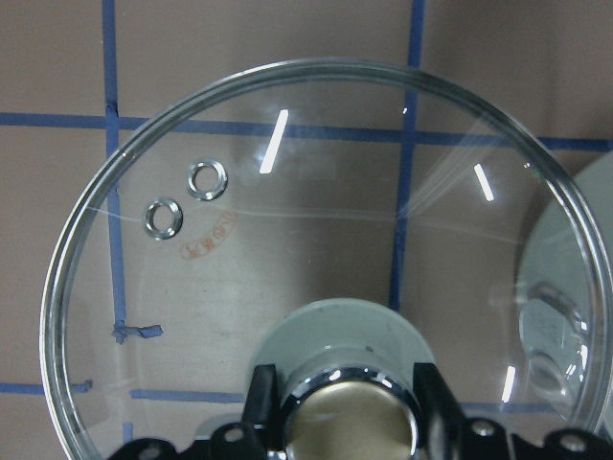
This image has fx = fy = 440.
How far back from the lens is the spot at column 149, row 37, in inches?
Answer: Roughly 13.5 in.
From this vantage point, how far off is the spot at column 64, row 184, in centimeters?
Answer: 36.3 cm, roughly.
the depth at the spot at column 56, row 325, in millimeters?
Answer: It's 179 mm away.
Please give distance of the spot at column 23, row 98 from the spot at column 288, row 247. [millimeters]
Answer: Approximately 243 mm.
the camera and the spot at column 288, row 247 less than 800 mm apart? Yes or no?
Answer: Yes
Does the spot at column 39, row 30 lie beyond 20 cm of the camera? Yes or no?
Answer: Yes
